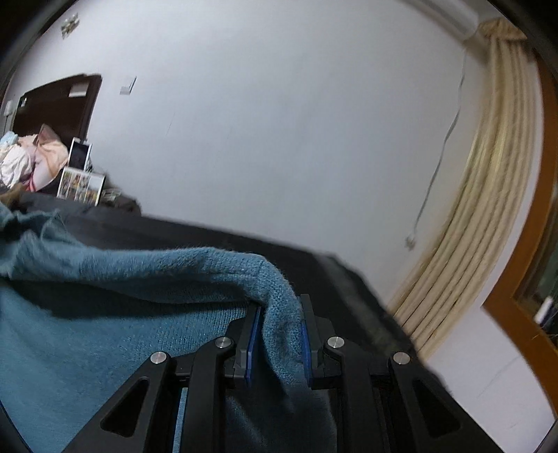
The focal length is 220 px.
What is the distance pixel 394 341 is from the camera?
1.026 feet

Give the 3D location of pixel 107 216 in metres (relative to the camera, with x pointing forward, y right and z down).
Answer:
(0.308, -0.326, -0.056)

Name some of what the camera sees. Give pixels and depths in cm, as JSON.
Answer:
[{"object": "sweater", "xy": [140, 279], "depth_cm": 9.4}]

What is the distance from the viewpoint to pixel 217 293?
10.4 cm

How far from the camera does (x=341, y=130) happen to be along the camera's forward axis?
2.492 ft

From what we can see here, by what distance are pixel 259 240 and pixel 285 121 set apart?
55.9 cm

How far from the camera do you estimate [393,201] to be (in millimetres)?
869

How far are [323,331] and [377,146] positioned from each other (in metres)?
0.918

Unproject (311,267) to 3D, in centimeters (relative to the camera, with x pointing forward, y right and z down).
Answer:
(45.3, 6.3, 4.3)

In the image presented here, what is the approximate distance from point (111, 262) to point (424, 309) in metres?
1.070

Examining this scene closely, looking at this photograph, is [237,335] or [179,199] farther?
[179,199]

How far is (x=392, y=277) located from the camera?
3.328ft

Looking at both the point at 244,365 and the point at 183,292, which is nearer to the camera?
the point at 244,365

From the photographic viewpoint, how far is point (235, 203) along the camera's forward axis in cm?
87.2

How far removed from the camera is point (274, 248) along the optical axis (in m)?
0.464

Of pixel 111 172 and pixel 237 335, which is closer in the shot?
pixel 237 335

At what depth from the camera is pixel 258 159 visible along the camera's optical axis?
805 mm

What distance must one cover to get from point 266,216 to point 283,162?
23.1 centimetres
